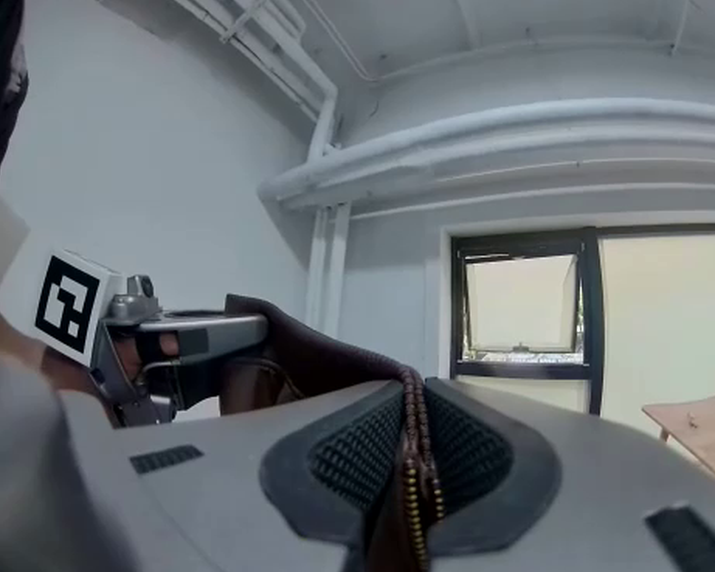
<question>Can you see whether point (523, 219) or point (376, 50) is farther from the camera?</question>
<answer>Point (376, 50)</answer>
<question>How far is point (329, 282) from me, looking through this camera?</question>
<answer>About 155cm</answer>
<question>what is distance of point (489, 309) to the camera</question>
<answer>About 160cm</answer>
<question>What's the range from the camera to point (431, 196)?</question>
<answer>About 141cm</answer>
